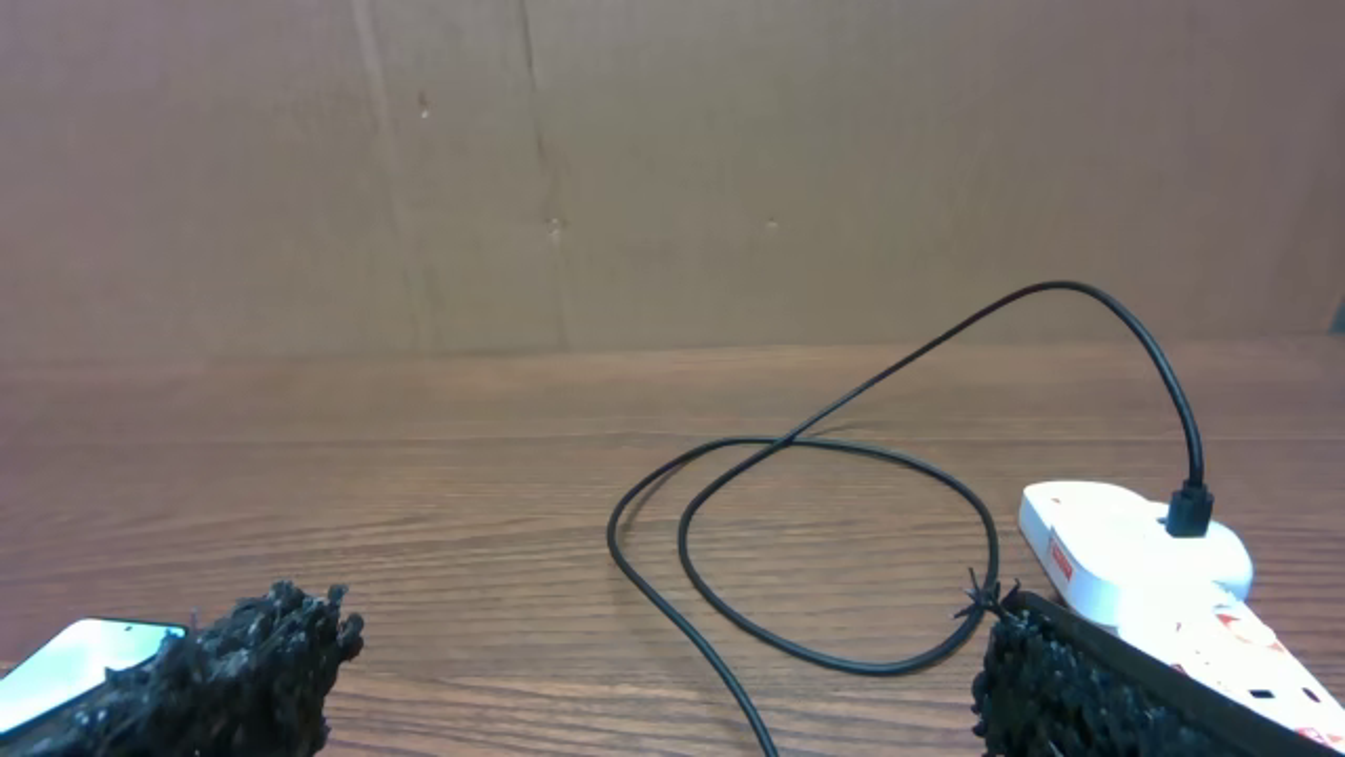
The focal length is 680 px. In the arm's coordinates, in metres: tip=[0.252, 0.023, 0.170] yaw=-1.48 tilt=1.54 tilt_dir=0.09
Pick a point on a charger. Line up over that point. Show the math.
Charger: at (1137, 543)
Spot straight below the gripper: below the image
Error right in the image ≈ 0.187 m
Error up in the image ≈ 0.153 m
Image right, in the arm's axes = (cos(yaw), sin(yaw)) = (cos(-1.48), sin(-1.48)) = (0.091, -0.996)
Image up, in the arm's axes = (-sin(yaw), cos(yaw)) = (0.996, 0.091)
Move = error right × image right + error up × image up = 0.187 × (0.091, -0.996) + 0.153 × (0.996, 0.091) = (0.169, -0.172) m
New position = tip + move = (0.252, 0.023) + (0.169, -0.172) = (0.421, -0.149) m
Length of the move = √(0.169² + (-0.172)²) = 0.241 m
Lined up before moving (within 0.02 m)? 0.241 ≥ 0.02, so no
